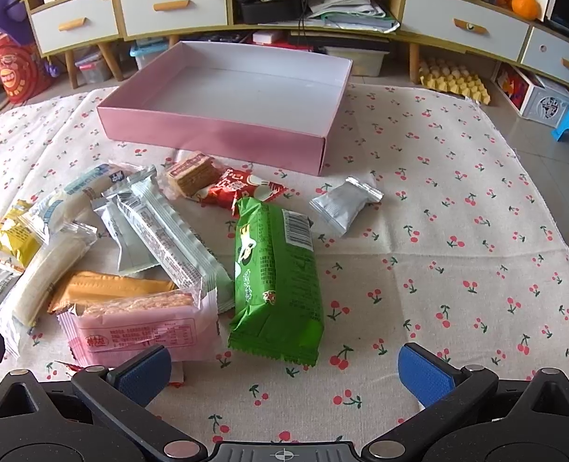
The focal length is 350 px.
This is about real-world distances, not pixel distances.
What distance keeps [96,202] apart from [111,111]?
0.123m

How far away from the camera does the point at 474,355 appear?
0.214 m

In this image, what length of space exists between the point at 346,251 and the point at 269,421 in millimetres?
142

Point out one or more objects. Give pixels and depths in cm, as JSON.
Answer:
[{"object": "small silver packet", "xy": [344, 204], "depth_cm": 28.6}, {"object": "table", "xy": [471, 231], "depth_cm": 29.1}, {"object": "red wrapper", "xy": [245, 186], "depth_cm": 28.1}, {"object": "green packet", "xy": [279, 279], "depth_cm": 19.8}, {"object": "pink box", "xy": [214, 127], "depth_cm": 31.7}, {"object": "pink wafer pack", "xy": [142, 326], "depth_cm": 18.1}]

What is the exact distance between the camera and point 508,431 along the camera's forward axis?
0.168 feet

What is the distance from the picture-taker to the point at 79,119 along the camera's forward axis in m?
0.404

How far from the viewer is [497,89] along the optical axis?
48.48 inches

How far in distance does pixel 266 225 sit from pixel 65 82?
1.508m

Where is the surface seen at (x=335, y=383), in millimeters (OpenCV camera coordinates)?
(32, 96, 205)

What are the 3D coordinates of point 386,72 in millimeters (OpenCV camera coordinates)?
(375, -600, 1176)

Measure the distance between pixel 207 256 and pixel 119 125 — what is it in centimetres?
21.8

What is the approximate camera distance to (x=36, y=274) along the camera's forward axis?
0.738ft

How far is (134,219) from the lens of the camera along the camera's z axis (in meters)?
0.245

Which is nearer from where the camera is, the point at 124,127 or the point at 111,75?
the point at 124,127

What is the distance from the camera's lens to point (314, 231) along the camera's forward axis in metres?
0.286

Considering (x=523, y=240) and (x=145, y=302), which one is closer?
(x=145, y=302)

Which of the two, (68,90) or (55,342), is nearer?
(55,342)

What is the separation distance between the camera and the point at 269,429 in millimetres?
185
